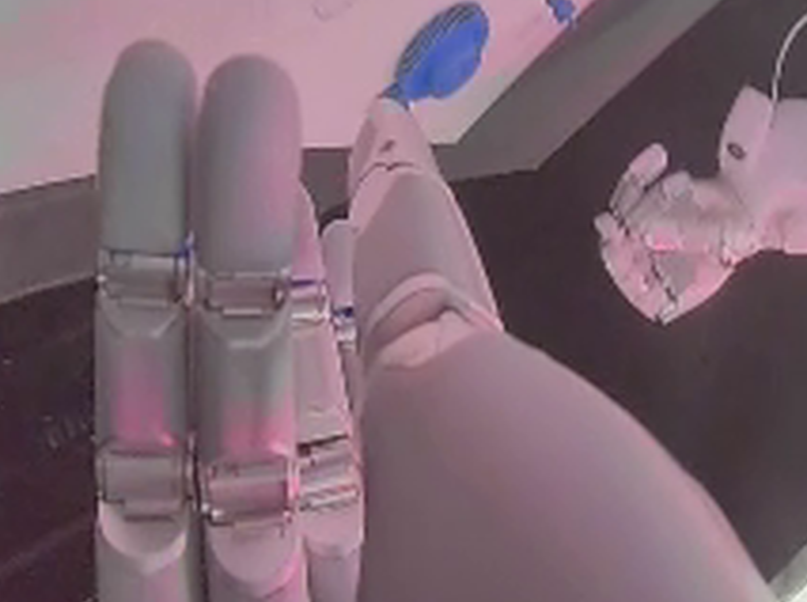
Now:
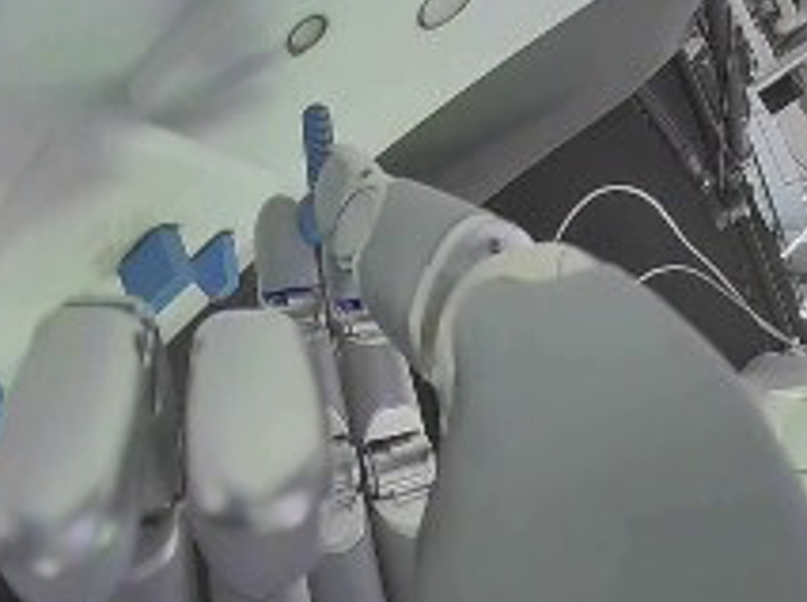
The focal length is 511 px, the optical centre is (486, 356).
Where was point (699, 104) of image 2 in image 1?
out of view
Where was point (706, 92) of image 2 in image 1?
out of view
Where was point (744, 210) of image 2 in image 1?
out of view
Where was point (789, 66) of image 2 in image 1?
out of view
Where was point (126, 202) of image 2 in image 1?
out of view
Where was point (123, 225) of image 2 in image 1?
out of view
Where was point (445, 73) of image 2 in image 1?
out of view
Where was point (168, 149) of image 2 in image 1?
out of view
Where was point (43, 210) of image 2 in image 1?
out of view
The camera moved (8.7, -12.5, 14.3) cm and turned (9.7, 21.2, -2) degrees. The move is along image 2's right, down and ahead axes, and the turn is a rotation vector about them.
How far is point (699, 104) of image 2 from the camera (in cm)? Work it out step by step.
Match in image 1: out of view, so can't triangulate
Depth ≈ 67.1 cm
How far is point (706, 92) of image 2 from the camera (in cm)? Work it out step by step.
Match in image 1: out of view, so can't triangulate
Depth ≈ 66.8 cm
